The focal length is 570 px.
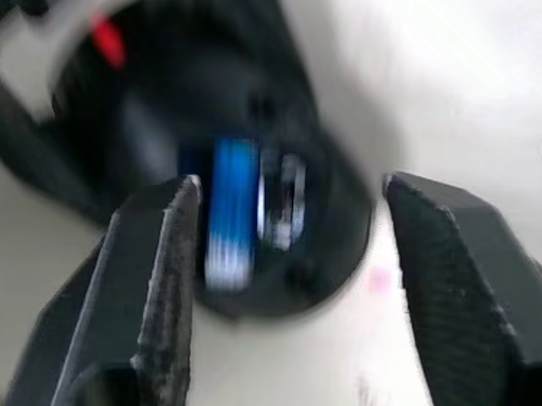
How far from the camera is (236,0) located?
5.71 inches

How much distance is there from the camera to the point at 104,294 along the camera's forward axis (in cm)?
6.5

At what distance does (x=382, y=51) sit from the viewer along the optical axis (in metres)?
0.173

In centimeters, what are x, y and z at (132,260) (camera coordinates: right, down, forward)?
(-1.7, 0.7, 6.8)

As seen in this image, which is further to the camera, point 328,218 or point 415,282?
point 328,218

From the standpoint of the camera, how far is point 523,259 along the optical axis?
2.70 inches

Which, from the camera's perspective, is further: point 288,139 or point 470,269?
point 288,139

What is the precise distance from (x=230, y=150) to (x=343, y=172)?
2.9 centimetres

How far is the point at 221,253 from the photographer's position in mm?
142

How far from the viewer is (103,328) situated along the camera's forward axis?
0.200 ft

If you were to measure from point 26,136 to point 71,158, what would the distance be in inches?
0.53

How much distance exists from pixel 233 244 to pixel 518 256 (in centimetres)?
8.2

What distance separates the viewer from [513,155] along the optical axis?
0.519 feet

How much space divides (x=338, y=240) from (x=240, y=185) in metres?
0.029

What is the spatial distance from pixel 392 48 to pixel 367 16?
0.013 m

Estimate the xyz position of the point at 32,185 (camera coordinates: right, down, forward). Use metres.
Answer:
(-0.062, -0.005, 0.146)

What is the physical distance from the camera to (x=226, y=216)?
14.0cm

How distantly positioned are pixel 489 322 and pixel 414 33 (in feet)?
0.415

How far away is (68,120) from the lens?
159 millimetres

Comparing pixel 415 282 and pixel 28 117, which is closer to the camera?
pixel 415 282

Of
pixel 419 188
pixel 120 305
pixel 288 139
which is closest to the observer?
pixel 120 305

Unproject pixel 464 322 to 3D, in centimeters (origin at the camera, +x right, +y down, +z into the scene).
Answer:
(2.3, 1.4, 7.1)

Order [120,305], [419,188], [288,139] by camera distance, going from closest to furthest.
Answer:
[120,305], [419,188], [288,139]
